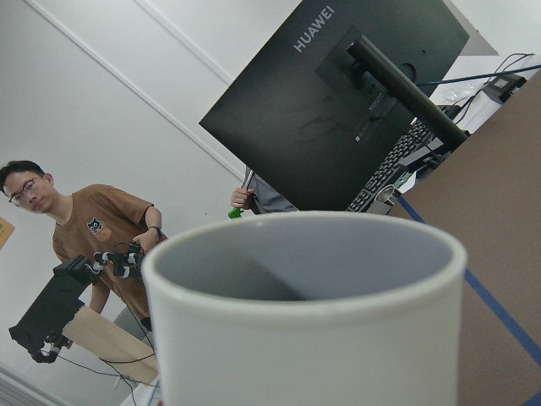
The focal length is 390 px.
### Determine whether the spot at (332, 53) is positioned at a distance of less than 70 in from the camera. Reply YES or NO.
YES

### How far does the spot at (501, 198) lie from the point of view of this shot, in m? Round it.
Roughly 0.48 m from the viewpoint.

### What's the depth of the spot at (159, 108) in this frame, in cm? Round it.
The spot at (159, 108) sits about 248 cm away.

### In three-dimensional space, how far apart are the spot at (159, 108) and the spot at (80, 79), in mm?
500 mm

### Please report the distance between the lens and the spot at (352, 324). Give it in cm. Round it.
Around 8 cm.

